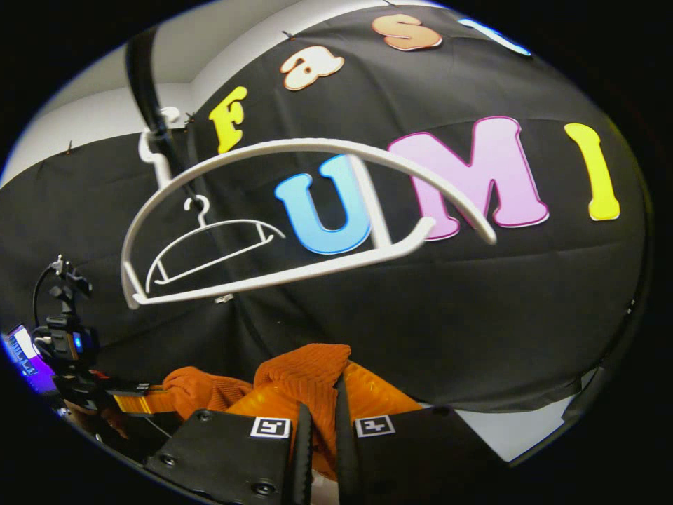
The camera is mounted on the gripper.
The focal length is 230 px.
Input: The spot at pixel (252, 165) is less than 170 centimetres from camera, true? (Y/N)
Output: Y
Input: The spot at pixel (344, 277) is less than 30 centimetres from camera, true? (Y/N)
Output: N
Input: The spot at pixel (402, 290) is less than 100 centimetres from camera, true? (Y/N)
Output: Y
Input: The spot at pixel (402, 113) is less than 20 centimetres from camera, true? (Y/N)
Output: N
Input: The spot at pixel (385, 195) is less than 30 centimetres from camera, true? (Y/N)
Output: N
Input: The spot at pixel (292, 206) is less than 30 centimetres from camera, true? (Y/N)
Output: N
